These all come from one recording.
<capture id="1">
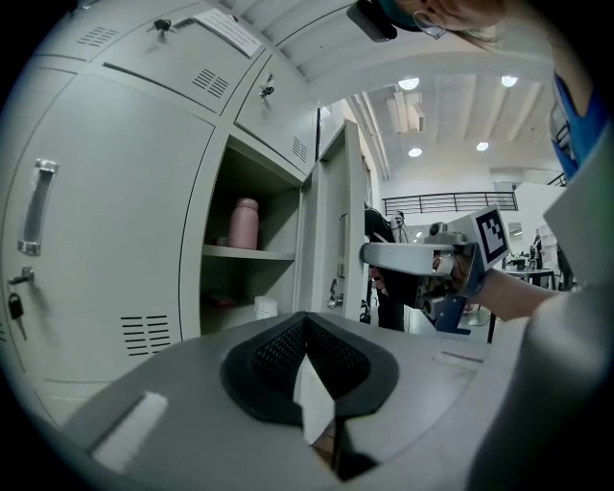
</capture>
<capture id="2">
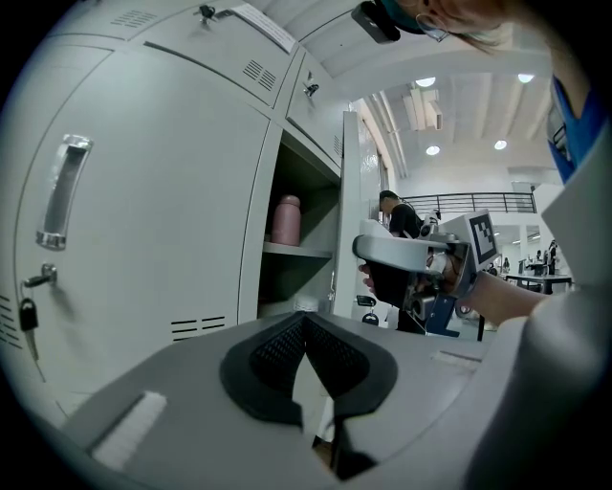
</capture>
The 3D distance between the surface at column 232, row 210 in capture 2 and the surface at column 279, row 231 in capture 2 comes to 18.6 centimetres.
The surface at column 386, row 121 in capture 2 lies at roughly 324.9 centimetres from the camera.
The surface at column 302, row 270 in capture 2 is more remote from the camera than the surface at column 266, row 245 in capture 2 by 25.6 centimetres.
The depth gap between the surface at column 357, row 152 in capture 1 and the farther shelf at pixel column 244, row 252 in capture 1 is 12.8 centimetres.
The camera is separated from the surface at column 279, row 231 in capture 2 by 35.5 centimetres.
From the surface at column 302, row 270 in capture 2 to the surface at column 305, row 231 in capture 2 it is 14.9 centimetres.
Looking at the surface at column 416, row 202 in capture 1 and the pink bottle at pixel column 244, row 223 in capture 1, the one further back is the surface at column 416, row 202 in capture 1.
